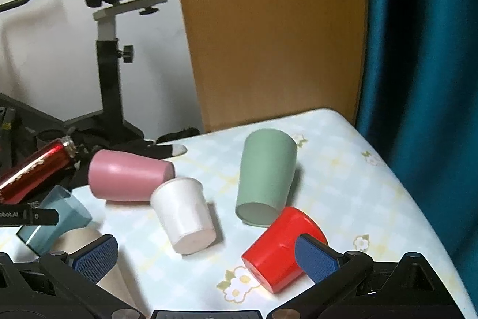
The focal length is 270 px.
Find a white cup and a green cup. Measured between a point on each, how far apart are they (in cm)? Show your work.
White cup: pixel (179, 204), depth ≈ 29.7 cm
Green cup: pixel (268, 158), depth ≈ 32.0 cm
Difference in the image plane ≈ 11.6 cm
Depth difference = 32.0 - 29.7 = 2.3 cm
Distance = √(difference in the image plane² + depth difference²) = √(11.6² + 2.3²) = 11.8 cm
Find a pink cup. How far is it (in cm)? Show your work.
Pixel: (118, 175)
Edges: (127, 201), (134, 154)
Apparent size = √((134 - 127)² + (201 - 154)²) = 48 px
Actual size ≈ 6.5 cm
Depth = focal length · actual size / apparent size = 270 · 6.5 / 48 = 36.6 cm
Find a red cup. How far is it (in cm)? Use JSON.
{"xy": [268, 258], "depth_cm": 23.7}
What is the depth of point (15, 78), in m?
0.968
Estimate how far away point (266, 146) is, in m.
0.331
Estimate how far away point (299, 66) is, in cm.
44.8
